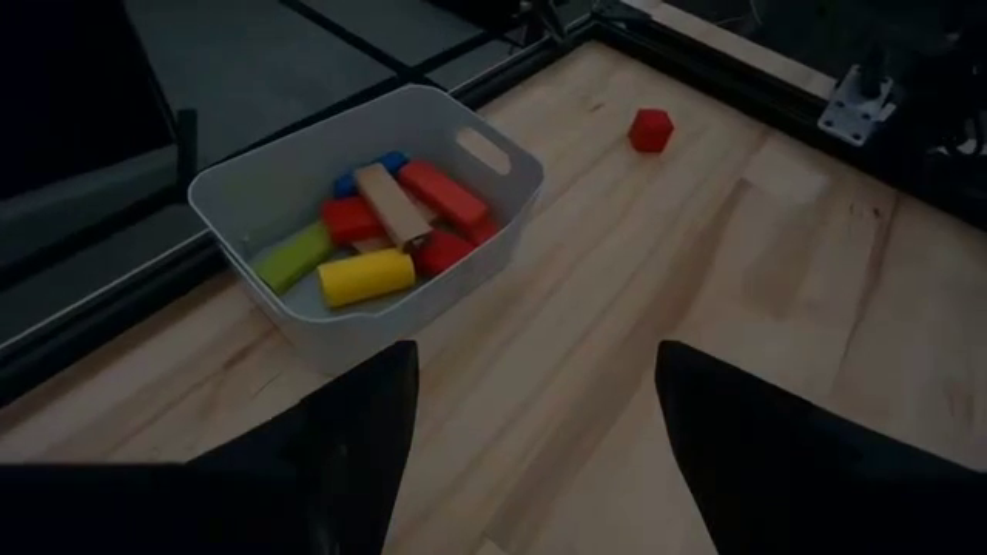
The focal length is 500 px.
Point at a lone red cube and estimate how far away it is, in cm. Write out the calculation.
Pixel: (651, 130)
Endpoints: (650, 108), (650, 153)
Size in the image = 153 - 108 = 45 px
Real size ≈ 4.4 cm
Depth = focal length · real size / size in the image = 500 · 4.4 / 45 = 48.9 cm
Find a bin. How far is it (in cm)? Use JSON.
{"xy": [509, 176], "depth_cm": 36.5}
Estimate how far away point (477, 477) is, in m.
0.292
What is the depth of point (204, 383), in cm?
30.3
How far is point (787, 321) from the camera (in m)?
0.396
